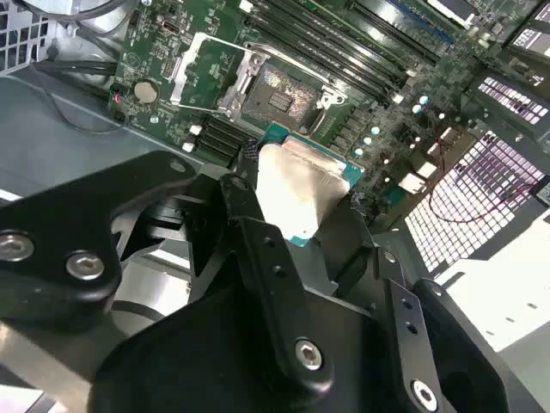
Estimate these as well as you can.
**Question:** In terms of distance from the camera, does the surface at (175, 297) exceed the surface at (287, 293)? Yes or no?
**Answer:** yes

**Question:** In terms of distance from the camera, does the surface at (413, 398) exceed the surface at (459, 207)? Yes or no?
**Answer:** no

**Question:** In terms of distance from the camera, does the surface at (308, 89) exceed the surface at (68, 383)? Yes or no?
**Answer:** yes

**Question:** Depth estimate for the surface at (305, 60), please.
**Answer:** roughly 294 millimeters

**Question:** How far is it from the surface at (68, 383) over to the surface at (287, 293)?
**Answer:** roughly 42 millimeters

